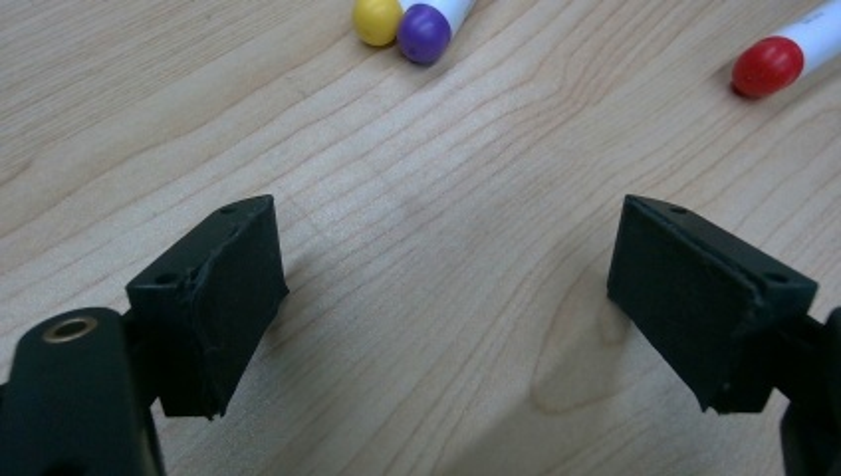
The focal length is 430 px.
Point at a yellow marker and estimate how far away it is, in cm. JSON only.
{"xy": [371, 22], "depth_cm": 12.2}
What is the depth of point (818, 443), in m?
0.054
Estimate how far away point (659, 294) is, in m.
0.074
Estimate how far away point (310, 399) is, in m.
0.091
